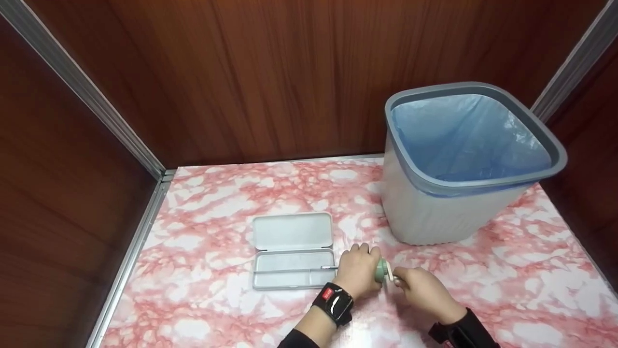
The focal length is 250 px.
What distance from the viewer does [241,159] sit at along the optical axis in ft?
2.898

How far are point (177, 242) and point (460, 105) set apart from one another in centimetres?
78.0

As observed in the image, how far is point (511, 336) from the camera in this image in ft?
1.642

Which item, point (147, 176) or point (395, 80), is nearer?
point (395, 80)

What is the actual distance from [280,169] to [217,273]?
1.167 ft

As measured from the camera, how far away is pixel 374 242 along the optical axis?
647 mm

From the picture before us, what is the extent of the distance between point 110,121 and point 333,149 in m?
0.661

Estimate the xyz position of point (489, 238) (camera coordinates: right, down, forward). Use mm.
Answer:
(453, 153, 623)

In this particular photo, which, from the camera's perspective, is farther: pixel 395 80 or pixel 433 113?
pixel 395 80

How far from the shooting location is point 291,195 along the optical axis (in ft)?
2.500

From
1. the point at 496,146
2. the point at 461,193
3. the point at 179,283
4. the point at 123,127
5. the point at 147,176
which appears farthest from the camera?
the point at 147,176

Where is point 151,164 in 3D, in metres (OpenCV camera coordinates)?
(-0.523, -0.040, 0.870)

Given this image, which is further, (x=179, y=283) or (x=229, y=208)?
(x=229, y=208)

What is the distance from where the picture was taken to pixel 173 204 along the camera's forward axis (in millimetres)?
792

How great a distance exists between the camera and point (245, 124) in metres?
0.765

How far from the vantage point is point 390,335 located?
1.717 ft

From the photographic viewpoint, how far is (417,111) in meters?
0.534

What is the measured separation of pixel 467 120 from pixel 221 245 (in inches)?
26.53

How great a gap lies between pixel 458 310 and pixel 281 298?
0.355m

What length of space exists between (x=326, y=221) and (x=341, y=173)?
0.204 metres

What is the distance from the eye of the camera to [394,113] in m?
0.529

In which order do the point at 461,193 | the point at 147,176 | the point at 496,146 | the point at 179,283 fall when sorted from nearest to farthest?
the point at 461,193 → the point at 496,146 → the point at 179,283 → the point at 147,176

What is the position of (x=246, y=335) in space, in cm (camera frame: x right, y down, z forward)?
(-12.4, 34.5, 55.2)
